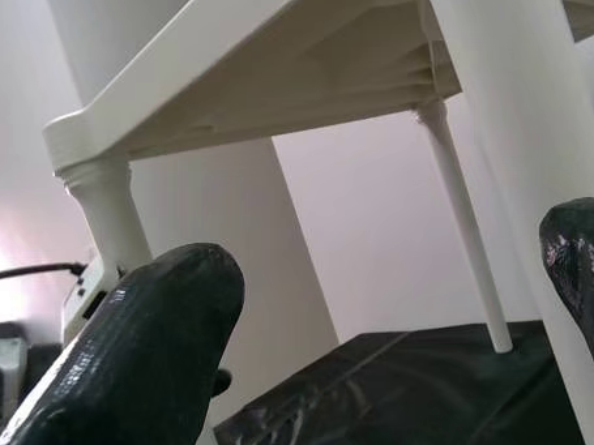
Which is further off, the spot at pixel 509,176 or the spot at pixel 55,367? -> the spot at pixel 509,176
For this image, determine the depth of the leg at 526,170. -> about 6.0 inches
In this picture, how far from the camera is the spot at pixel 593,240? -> about 3.2 inches
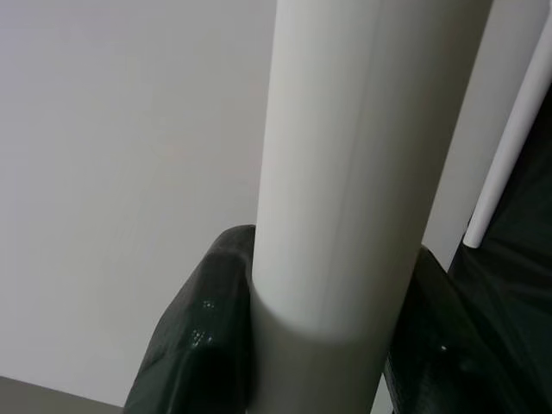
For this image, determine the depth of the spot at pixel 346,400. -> about 2.7 inches
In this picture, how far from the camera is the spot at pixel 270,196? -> about 2.4 inches
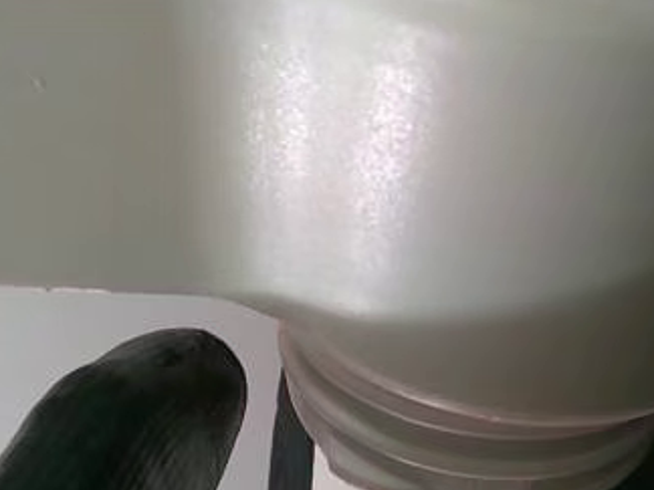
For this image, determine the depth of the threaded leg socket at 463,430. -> about 2.8 inches
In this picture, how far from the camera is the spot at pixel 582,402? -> about 2.7 inches
